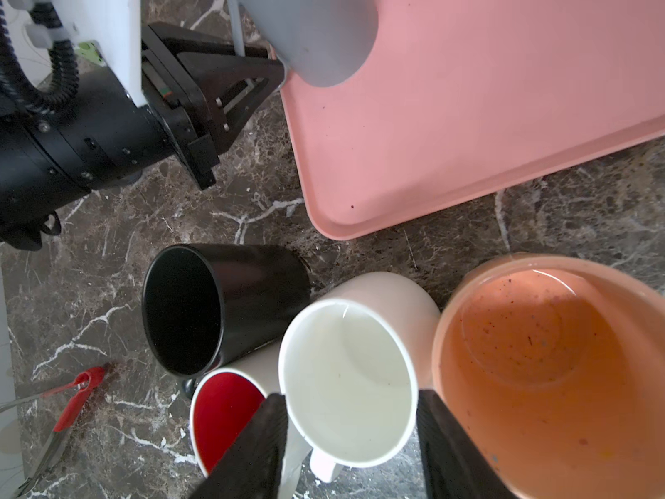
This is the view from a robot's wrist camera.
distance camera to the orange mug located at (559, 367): 6.4 inches
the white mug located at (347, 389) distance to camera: 8.1 inches
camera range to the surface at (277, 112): 10.6 inches
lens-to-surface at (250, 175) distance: 11.3 inches
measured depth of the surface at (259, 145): 11.1 inches
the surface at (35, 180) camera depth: 6.4 inches
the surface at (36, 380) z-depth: 19.8 inches
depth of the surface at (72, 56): 6.0 inches
